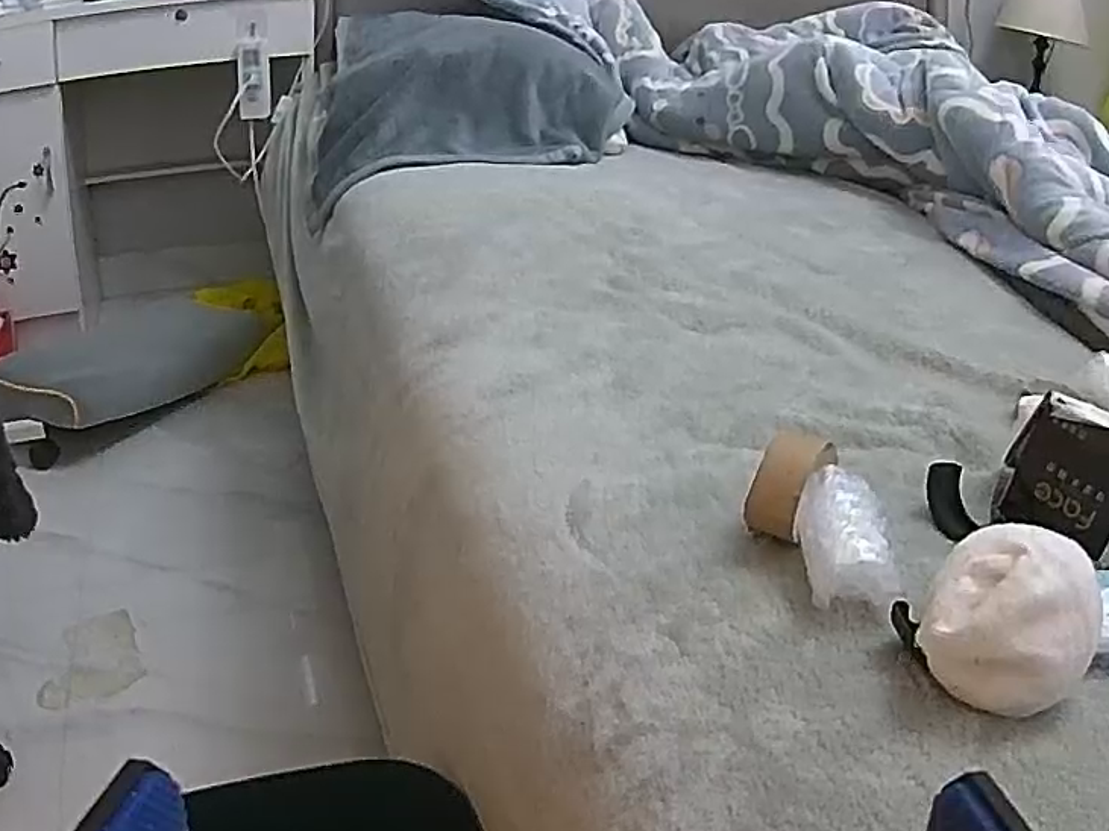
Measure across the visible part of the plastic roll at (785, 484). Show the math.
Actual size ≈ 4.7 cm
Edge pixels: (760, 535), (812, 433)
Apparent size = √((812 - 760)² + (535 - 433)²) = 114 px
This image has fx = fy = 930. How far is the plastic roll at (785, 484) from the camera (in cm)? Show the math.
Distance from the camera = focal length · actual size / apparent size = 930 · 4.7 / 114 = 38.3 cm
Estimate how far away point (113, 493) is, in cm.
120.3
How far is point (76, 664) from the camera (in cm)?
91.6
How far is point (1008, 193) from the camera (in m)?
0.79
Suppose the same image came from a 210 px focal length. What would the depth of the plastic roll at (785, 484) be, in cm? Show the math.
Distance from the camera = focal length · actual size / apparent size = 210 · 4.7 / 114 = 8.7 cm
